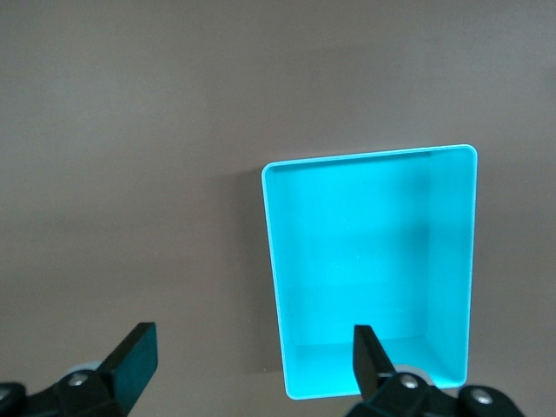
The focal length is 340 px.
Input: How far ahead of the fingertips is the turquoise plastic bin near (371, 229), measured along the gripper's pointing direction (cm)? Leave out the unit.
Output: 33.1
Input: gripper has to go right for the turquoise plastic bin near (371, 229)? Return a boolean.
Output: true
